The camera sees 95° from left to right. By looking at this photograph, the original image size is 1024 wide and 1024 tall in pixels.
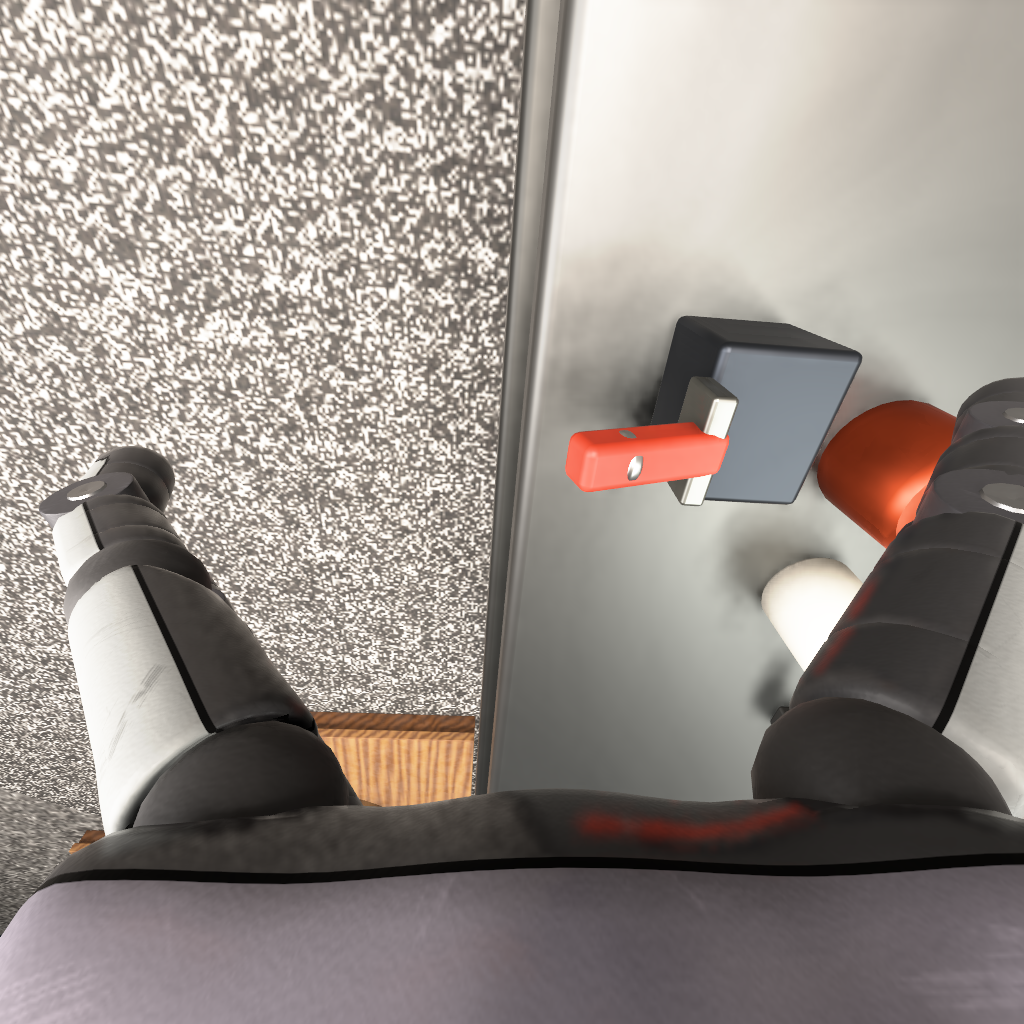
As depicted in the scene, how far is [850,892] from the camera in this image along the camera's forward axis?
0.092 feet

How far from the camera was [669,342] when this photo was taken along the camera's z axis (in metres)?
0.36

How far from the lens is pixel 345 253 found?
3.344 ft

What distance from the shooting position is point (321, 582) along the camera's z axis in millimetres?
1536

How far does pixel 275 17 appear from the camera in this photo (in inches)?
32.25

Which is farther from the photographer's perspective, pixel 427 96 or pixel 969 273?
pixel 427 96

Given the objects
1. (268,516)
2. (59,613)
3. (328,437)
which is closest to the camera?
(328,437)

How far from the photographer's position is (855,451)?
0.38 meters

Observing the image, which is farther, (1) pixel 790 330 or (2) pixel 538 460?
(2) pixel 538 460

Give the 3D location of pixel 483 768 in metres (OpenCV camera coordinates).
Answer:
(-0.049, 0.442, 0.801)

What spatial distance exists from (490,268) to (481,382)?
25.9 centimetres

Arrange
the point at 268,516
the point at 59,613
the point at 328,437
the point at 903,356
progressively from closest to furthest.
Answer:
the point at 903,356, the point at 328,437, the point at 268,516, the point at 59,613

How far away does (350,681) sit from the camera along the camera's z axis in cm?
181.6

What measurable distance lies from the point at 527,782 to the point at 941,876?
0.79 m

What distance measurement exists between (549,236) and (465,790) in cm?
222.8

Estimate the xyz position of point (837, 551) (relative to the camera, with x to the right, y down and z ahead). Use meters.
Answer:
(0.333, 0.040, 0.475)

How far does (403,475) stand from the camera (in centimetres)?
132.3

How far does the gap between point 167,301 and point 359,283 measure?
1.463ft

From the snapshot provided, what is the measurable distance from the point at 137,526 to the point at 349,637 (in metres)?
1.74

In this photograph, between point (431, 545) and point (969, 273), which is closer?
point (969, 273)

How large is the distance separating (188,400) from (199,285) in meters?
0.29

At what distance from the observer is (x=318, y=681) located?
181.3 centimetres

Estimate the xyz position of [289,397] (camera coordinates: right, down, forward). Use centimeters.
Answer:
(-57.1, -29.4, 119.3)
